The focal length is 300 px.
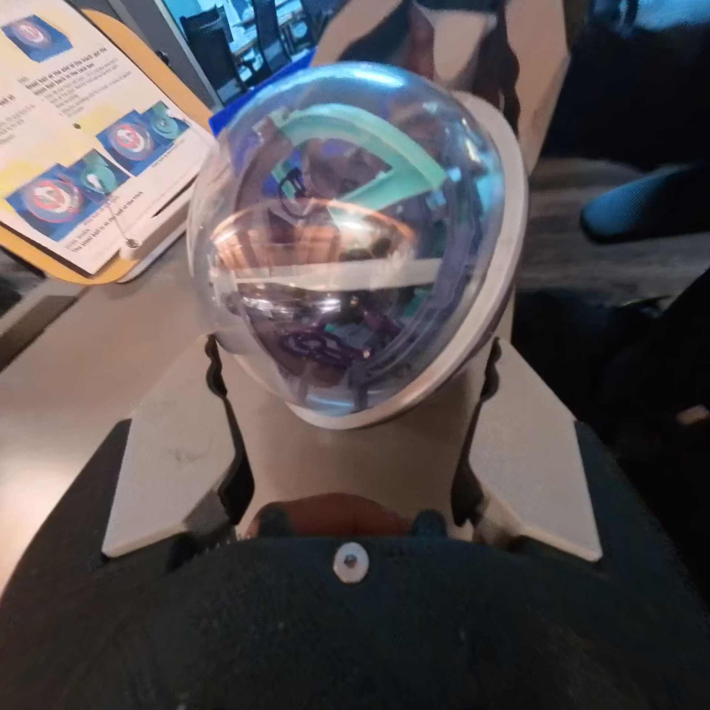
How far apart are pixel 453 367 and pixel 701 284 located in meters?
0.275

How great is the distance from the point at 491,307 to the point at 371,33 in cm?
16.8

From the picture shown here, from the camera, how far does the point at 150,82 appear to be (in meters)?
0.419

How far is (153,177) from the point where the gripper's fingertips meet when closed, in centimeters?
43.1

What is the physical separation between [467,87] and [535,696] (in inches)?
10.01

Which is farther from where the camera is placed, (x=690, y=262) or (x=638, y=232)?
(x=690, y=262)

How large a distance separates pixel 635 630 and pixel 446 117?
135mm

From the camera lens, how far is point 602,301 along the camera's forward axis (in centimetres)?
101.3

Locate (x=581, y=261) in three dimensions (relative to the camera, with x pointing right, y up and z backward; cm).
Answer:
(85.9, 35.5, -113.1)

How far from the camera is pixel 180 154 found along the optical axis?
0.427 metres

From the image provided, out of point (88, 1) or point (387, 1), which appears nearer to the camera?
point (387, 1)

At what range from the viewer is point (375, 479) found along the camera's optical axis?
0.568ft

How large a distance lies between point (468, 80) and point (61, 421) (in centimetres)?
43.6

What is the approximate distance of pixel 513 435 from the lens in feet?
0.255

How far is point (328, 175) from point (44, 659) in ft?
0.399

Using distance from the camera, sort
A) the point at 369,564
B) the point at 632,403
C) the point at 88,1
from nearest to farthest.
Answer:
the point at 369,564 < the point at 632,403 < the point at 88,1

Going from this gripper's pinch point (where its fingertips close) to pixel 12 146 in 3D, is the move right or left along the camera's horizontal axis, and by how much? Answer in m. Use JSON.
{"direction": "left", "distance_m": 0.369}

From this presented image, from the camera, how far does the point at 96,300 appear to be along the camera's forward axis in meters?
0.428

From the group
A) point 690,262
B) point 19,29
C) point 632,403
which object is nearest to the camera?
point 632,403

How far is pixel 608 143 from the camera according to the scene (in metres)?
0.252

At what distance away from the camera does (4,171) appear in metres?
0.315

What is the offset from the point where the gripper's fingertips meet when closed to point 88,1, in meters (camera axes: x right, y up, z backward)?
(-0.554, 0.719, -0.466)

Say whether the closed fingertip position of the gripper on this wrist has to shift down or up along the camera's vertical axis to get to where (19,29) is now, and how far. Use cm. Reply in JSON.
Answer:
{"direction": "up", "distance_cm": 35.9}

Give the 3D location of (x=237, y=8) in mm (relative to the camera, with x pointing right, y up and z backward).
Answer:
(-1769, 5201, -4474)

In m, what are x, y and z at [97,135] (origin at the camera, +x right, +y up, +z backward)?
(-0.321, 0.274, -0.371)

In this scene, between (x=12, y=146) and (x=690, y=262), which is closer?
(x=12, y=146)

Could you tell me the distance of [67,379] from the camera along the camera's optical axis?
329 mm
